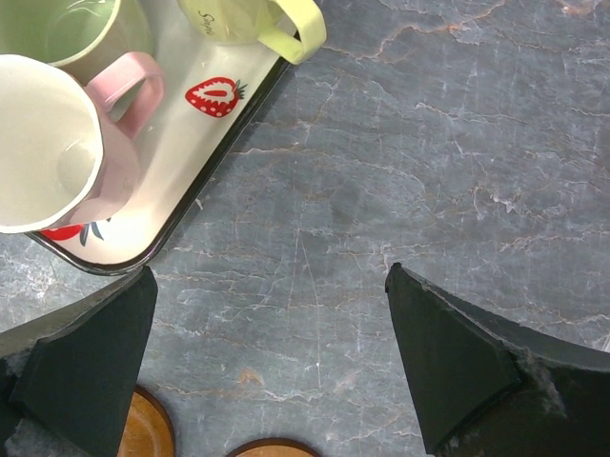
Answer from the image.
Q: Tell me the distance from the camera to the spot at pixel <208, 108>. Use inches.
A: It's roughly 11.9 inches from the lens.
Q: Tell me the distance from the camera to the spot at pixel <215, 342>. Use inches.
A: It's roughly 12.2 inches from the lens.
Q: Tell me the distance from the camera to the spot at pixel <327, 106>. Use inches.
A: It's roughly 12.5 inches from the lens.
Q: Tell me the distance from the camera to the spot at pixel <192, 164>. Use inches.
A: It's roughly 11.8 inches from the lens.
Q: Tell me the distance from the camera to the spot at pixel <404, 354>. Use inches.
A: It's roughly 5.3 inches from the lens.
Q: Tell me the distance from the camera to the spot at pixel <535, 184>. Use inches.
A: It's roughly 13.6 inches from the lens.
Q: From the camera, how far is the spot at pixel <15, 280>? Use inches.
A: Close to 11.3 inches.
